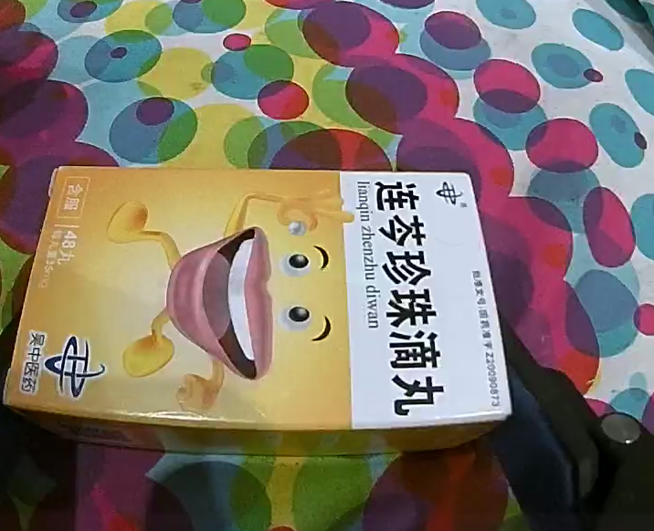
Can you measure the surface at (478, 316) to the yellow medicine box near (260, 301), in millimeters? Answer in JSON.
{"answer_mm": 38}
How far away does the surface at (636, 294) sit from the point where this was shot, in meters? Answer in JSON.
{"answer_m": 0.137}
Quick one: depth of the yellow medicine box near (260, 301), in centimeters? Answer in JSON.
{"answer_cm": 9.5}
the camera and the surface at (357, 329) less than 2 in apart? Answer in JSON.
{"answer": false}
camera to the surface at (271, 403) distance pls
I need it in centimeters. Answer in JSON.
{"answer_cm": 8.7}
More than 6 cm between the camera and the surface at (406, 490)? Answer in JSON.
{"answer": true}
